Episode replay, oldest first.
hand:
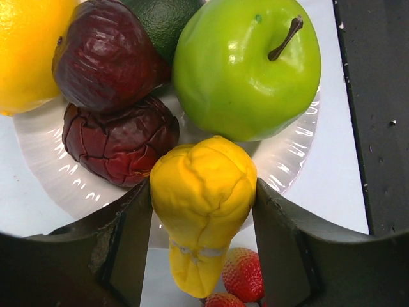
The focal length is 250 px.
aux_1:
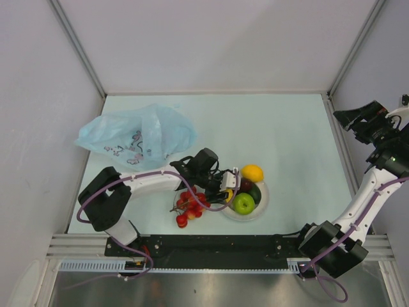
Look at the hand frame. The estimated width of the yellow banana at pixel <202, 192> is 49 mm.
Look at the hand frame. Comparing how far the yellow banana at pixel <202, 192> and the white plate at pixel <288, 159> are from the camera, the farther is the white plate.
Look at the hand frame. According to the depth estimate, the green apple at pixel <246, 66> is 109 mm from the camera.
